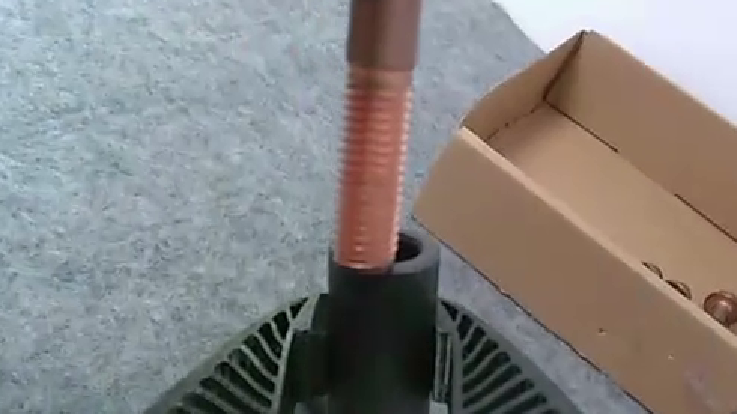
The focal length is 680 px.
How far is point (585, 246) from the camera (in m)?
0.326
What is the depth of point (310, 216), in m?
0.351
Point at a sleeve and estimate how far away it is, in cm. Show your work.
Position in the image: (375, 351)
Edges: (296, 339), (434, 347)
Size in pixels = √((434 - 296)² + (347 - 339)²) = 138 px
True size ≈ 2.5 cm
Depth = focal length · true size / size in pixels = 680 · 2.5 / 138 = 12.3 cm
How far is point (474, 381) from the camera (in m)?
0.105
